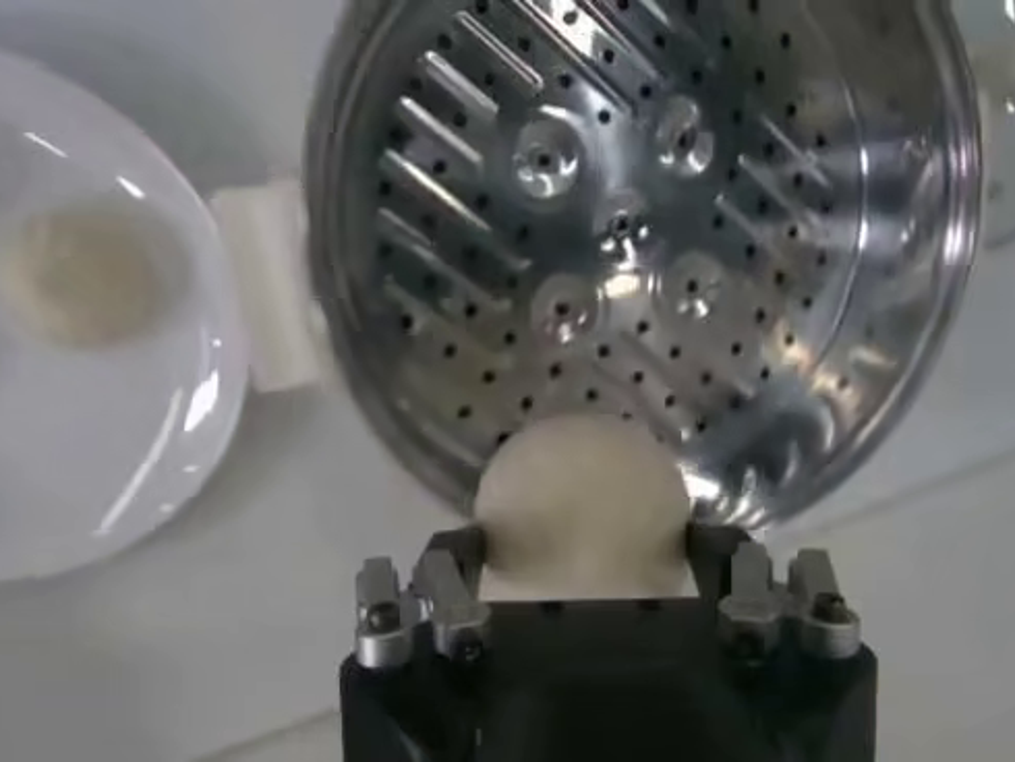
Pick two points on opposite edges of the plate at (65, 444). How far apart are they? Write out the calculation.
Physical size ~ 29.7 cm
Opposite edges: (75, 88), (75, 566)
Size in pixels = 566 - 88 = 478 px
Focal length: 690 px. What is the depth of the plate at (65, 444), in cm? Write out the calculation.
Distance from the camera = focal length * physical size / size in pixels = 690 * 29.7 / 478 = 42.9 cm
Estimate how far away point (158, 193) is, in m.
0.40
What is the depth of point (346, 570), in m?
0.51
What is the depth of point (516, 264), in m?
0.34
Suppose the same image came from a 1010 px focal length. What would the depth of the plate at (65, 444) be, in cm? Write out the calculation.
Distance from the camera = focal length * physical size / size in pixels = 1010 * 29.7 / 478 = 62.8 cm
